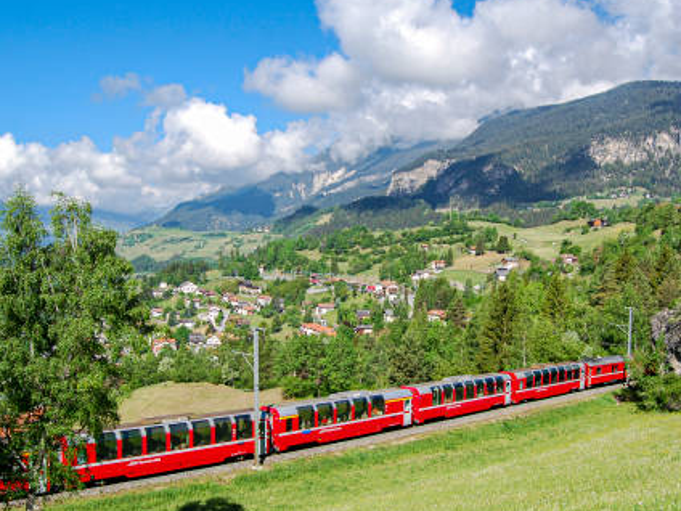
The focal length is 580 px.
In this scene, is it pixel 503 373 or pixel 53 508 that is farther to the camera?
pixel 503 373

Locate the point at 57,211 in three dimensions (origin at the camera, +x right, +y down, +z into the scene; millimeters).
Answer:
(-7465, -1156, 16036)

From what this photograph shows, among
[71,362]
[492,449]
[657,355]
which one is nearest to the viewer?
[71,362]

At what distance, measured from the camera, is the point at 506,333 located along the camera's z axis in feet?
253

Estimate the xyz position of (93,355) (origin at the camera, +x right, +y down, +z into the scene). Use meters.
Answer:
(-6.35, 2.62, 15.53)

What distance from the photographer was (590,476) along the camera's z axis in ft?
58.1

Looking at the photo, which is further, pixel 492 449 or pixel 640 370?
pixel 640 370

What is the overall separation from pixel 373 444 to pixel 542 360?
40314 mm

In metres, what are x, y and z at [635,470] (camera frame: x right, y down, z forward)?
(9.22, 6.71, 17.19)

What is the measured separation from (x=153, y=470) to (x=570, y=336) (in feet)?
203

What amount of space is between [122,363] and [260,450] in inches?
671

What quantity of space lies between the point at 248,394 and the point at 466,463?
123 ft

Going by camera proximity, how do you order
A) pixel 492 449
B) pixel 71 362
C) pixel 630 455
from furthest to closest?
1. pixel 492 449
2. pixel 630 455
3. pixel 71 362

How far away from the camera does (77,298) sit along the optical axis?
50.1 feet

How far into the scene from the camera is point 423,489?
22593 millimetres

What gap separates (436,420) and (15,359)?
98.7ft

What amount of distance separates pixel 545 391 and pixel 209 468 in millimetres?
28129

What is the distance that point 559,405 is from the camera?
142ft

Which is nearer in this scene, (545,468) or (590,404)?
(545,468)

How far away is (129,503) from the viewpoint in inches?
978

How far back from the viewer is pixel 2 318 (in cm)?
1466

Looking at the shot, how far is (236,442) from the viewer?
1197 inches

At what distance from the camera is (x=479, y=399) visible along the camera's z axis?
1609 inches
